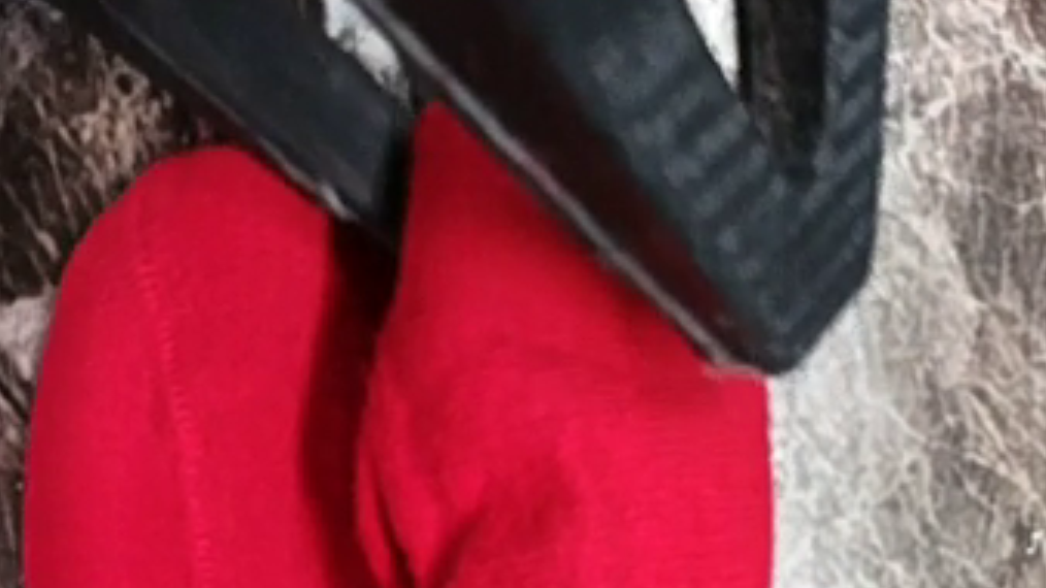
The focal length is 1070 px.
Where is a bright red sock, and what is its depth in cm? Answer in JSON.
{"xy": [564, 471], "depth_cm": 7.4}
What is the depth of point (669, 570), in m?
0.074
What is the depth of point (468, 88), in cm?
5.5
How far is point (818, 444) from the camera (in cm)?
11.4
